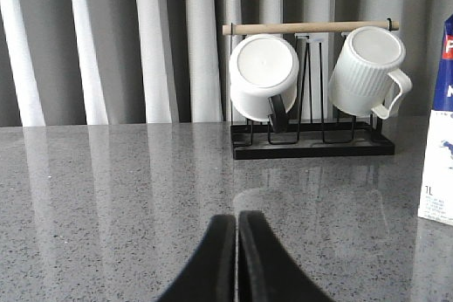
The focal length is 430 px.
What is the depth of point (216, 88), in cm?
77.7
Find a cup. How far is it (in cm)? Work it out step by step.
Pixel: (366, 72)
Opposite edges: (358, 115), (390, 32)
Size in pixels = sqrt((390 - 358)^2 + (115 - 32)^2) = 89 px
Actual size ≈ 11.7 cm
Depth = focal length * actual size / size in pixels = 430 * 11.7 / 89 = 56.5 cm
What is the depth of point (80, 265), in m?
0.35
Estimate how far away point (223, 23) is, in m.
0.75
